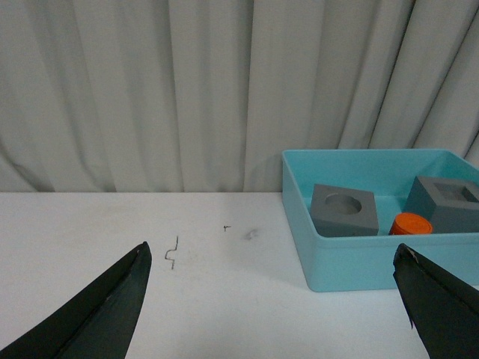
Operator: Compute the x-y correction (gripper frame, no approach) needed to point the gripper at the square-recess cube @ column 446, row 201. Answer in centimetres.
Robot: Move the gripper 29.5 cm to the right and 16.9 cm down.
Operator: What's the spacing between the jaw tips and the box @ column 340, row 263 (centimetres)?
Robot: The gap is 29.0 cm.
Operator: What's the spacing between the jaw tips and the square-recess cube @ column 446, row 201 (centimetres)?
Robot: The gap is 44.3 cm.
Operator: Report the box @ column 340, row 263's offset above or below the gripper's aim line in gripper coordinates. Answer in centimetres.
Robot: For the arm to point straight at the box @ column 340, row 263, its up/down shift in the tool frame is 19.3 cm down.
